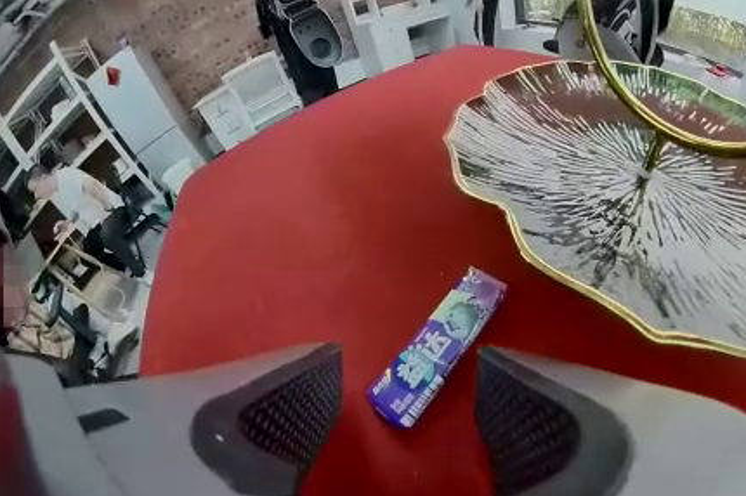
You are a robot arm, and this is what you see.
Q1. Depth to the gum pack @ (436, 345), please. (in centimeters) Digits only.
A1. 10.8

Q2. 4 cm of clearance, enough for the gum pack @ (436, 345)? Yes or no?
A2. yes

